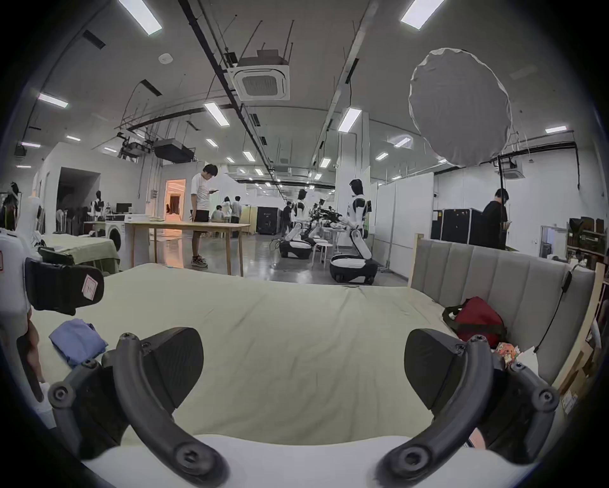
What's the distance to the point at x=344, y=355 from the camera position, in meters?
About 0.456 meters

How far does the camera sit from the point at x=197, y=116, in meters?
About 5.136 meters

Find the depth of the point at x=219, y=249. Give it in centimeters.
About 458.7 centimeters

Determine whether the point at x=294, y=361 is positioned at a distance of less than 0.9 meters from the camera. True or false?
True

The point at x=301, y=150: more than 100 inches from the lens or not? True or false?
True

